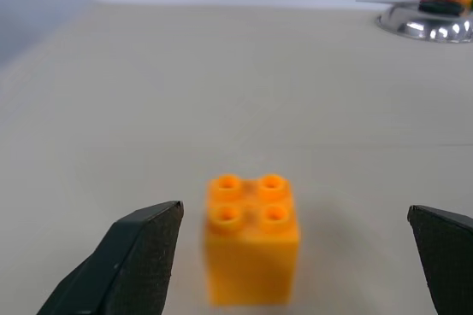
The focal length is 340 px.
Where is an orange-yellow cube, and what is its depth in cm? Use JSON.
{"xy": [251, 236], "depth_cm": 11.6}
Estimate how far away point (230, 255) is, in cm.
11.9
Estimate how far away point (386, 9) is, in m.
0.546
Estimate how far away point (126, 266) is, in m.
0.064
